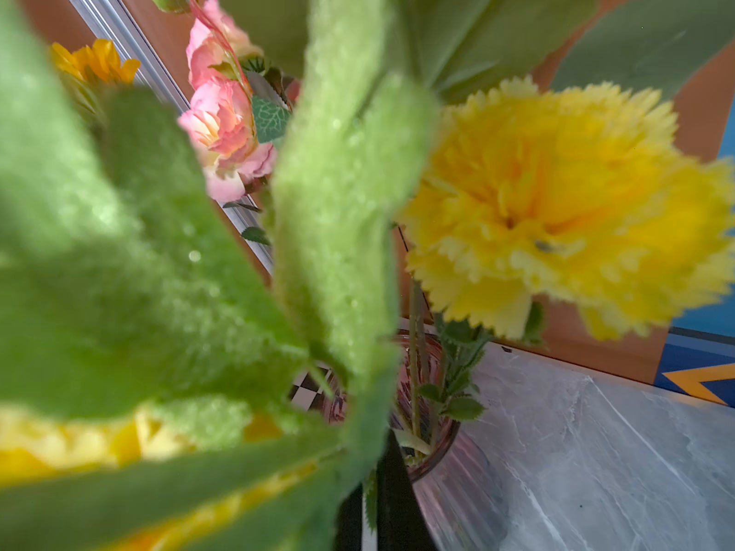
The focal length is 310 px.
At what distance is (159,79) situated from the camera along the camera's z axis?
460 millimetres

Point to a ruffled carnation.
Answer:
[568,200]

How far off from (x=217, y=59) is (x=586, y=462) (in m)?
0.440

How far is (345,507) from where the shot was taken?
6.6 cm

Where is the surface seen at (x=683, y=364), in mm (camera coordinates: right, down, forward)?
(322, 84, 314)

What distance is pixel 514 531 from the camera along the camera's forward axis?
29.6cm

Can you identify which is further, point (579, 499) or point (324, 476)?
point (579, 499)

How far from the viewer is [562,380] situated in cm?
37.0

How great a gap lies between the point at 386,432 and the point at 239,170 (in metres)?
0.179

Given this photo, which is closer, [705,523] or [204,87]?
[204,87]

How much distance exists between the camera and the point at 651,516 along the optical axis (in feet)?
0.886

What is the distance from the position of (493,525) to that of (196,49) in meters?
0.426

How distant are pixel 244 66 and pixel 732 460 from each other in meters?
0.484

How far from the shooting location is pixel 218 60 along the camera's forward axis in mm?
172

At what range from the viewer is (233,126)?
18.1 cm

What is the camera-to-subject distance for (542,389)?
372 mm

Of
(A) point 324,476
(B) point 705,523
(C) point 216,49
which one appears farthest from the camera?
(B) point 705,523

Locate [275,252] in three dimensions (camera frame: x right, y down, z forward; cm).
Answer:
(-2.3, -0.6, 7.8)
